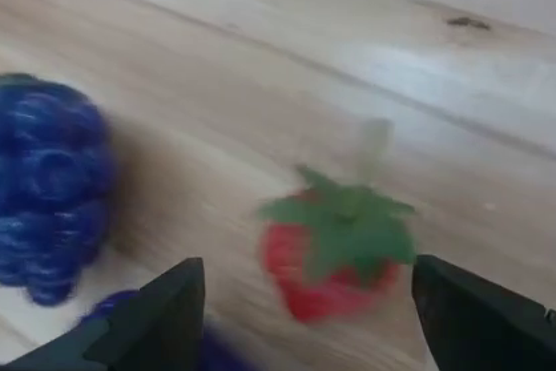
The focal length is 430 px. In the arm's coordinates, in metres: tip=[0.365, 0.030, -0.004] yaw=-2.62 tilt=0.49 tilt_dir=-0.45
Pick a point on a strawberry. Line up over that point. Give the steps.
Strawberry: at (337, 249)
Spot straight below the gripper: (312, 270)
Gap right in the image ~ 0.007 m
Gap up in the image ~ 0.005 m
Image right, in the arm's axes = (cos(yaw), sin(yaw)) = (cos(-2.62), sin(-2.62)) = (-0.867, -0.498)
Image up, in the arm's axes = (-sin(yaw), cos(yaw)) = (0.498, -0.867)
Move = gap right * image right + gap up * image up = 0.007 * (-0.867, -0.498) + 0.005 * (0.498, -0.867) = (-0.004, -0.008) m
New position = tip + move = (0.365, 0.030) + (-0.004, -0.008) = (0.361, 0.022) m
Distance to move = sqrt((-0.004)**2 + (-0.008)**2) = 0.009 m
Lined up before moving (within 0.02 m)? 0.009 < 0.02, so yes
